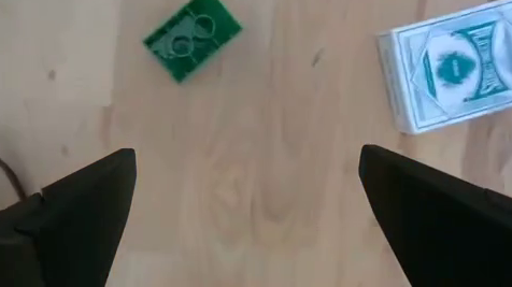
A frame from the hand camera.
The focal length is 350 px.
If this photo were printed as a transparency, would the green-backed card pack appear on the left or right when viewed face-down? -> left
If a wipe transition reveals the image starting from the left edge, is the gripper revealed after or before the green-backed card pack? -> before
